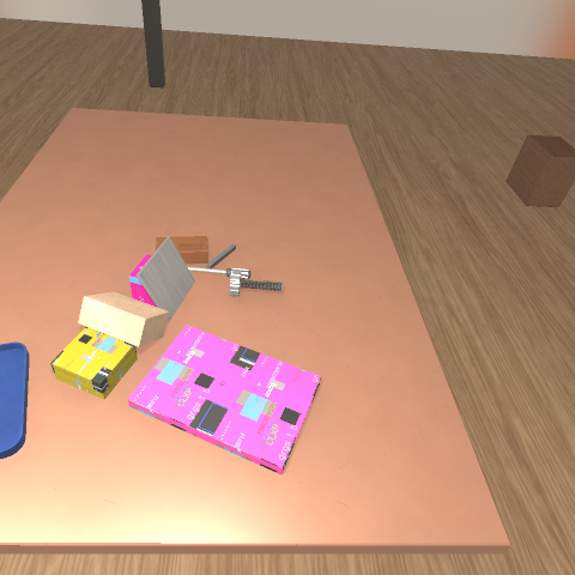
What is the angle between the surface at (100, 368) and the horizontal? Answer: approx. 0 degrees
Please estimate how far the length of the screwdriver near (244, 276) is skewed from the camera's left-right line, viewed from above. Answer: approx. 2 degrees
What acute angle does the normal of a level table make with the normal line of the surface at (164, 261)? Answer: approx. 62 degrees
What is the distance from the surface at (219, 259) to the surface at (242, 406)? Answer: approx. 34.0 centimeters
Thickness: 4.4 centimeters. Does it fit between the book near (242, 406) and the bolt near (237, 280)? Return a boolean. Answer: true
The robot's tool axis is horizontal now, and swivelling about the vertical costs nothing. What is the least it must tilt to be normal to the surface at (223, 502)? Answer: approx. 90 degrees
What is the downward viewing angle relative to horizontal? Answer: approx. 41 degrees
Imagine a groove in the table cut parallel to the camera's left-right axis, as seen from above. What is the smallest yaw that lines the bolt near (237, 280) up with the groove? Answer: approx. 1 degree
